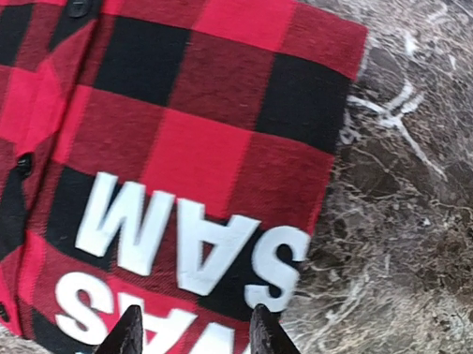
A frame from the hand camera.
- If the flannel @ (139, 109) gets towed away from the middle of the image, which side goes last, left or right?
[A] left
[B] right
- [B]
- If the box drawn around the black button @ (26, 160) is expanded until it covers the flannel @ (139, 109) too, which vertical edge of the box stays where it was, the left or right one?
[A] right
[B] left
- [B]
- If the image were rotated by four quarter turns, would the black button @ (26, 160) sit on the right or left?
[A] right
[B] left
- [B]
